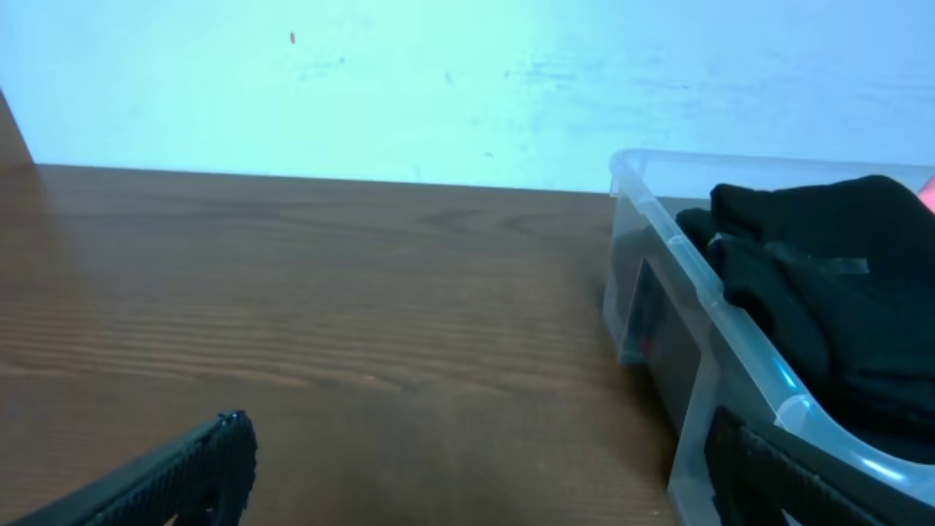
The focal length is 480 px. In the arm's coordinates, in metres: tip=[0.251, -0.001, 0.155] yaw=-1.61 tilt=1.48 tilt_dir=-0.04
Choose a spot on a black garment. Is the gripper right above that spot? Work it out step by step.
Black garment: pixel (820, 254)
Where the gripper would land: below the image
Gap right in the image ≈ 0.176 m
Gap up in the image ≈ 0.139 m
Image right, in the arm's axes = (cos(yaw), sin(yaw)) = (cos(-1.61), sin(-1.61)) = (-0.039, -0.999)
Image up, in the arm's axes = (-sin(yaw), cos(yaw)) = (0.999, -0.039)
Move = gap right * image right + gap up * image up = 0.176 * (-0.039, -0.999) + 0.139 * (0.999, -0.039) = (0.132, -0.181) m
New position = tip + move = (0.251, -0.001) + (0.132, -0.181) = (0.383, -0.182) m
Length of the move = sqrt(0.132^2 + (-0.181)^2) = 0.224 m
Lined up (within 0.02 m)? 0.224 >= 0.02, so no
